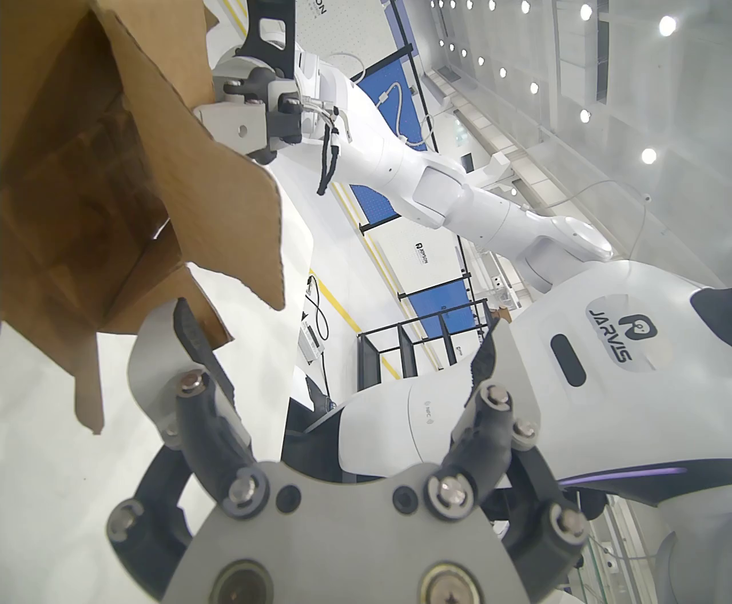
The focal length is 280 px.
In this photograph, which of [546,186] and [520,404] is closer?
[520,404]

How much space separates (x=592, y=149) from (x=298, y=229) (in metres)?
5.391

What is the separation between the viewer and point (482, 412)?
79 millimetres

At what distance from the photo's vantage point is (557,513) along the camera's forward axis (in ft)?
0.202

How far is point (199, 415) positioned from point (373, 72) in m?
3.006

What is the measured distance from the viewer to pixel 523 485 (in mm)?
73

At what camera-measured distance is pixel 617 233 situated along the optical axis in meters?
3.775

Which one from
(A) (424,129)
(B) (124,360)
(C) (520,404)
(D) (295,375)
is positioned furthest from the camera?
(A) (424,129)

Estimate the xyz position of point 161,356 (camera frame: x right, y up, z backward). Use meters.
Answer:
(-0.060, -0.016, -0.085)

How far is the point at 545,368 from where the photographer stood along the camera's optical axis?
13.49 inches

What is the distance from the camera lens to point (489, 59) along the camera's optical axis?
4799mm

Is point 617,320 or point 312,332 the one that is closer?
point 617,320

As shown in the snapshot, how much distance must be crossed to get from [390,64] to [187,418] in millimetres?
3036

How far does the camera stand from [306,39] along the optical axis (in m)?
2.172

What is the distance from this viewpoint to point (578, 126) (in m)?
3.862

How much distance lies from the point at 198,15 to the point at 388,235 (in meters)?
3.630

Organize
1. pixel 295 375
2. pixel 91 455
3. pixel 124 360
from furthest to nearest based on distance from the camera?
1. pixel 295 375
2. pixel 124 360
3. pixel 91 455

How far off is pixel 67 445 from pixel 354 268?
275.5 cm

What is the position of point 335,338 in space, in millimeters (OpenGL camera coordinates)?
(-102, -239, -2064)

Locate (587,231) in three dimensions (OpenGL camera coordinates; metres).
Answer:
(0.371, 0.117, -0.408)

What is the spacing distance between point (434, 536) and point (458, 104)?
280.20 inches

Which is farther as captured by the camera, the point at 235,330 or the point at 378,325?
the point at 378,325

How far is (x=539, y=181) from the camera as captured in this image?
15.411ft
